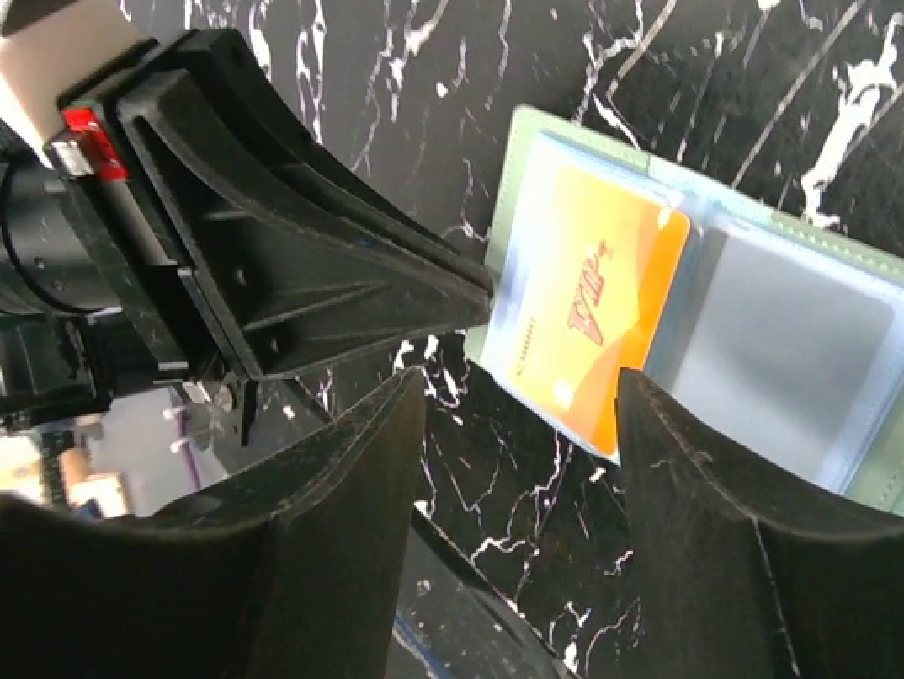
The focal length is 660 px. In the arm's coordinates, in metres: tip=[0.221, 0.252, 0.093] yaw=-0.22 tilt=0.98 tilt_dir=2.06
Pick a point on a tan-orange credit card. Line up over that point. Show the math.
Tan-orange credit card: pixel (610, 250)
Where the gripper would land: (679, 334)
Error right in the picture ≈ -0.026 m
Error up in the picture ≈ 0.024 m
Picture right, in the arm's axes = (cos(yaw), sin(yaw)) = (cos(-0.22), sin(-0.22)) = (0.976, -0.218)
Picture up, in the arm's axes = (-sin(yaw), cos(yaw)) = (0.218, 0.976)
Move = error right × picture right + error up × picture up = -0.026 × (0.976, -0.218) + 0.024 × (0.218, 0.976) = (-0.020, 0.029) m
Target = tip + move = (0.221, 0.252) + (-0.020, 0.029) = (0.201, 0.281) m
Length of the move = √((-0.020)² + 0.029²) = 0.035 m
Already lined up (within 0.02 m)? 0.035 ≥ 0.02, so no
